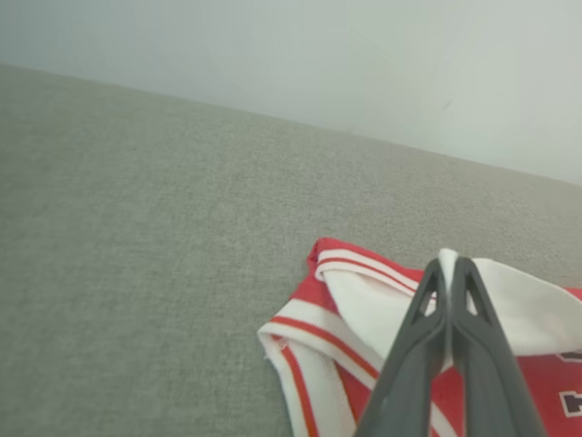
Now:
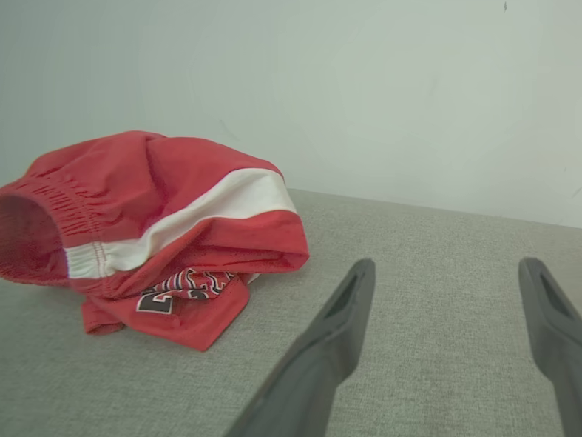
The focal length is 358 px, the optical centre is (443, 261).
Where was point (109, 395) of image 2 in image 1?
out of view
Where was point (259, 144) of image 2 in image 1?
out of view
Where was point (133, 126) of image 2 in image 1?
out of view
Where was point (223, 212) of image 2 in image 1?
out of view
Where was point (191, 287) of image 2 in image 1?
out of view
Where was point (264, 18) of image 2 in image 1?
out of view
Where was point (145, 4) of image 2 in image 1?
out of view
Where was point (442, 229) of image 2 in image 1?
[233, 149]
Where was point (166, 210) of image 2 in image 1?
out of view
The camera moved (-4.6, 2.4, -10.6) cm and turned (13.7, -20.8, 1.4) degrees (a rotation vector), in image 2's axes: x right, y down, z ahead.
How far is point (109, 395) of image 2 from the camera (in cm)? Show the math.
Match in image 1: out of view, so can't triangulate
Depth by eye: about 18.4 cm
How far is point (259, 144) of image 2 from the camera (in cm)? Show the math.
Match in image 1: out of view, so can't triangulate
Depth by eye: about 57.4 cm
